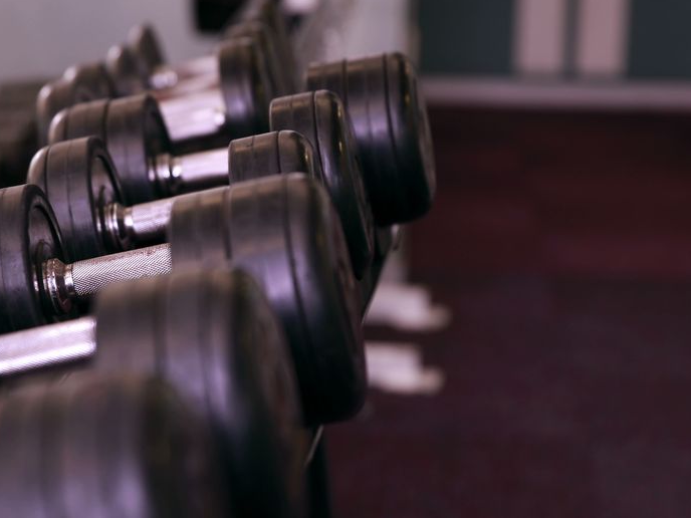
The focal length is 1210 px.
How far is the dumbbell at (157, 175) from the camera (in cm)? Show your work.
Opposite edges: (99, 99), (363, 263)
Actual size ≈ 34.9 cm
Size in the image = sqrt((363 - 99)^2 + (263 - 99)^2) = 311 px
Distance from the camera = focal length * actual size / size in the image = 1210 * 34.9 / 311 = 135.8 cm
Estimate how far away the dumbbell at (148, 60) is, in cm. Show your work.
Opposite edges: (105, 62), (295, 62)
Actual size ≈ 31.2 cm
Size in the image = 295 - 105 = 190 px
Distance from the camera = focal length * actual size / size in the image = 1210 * 31.2 / 190 = 198.7 cm
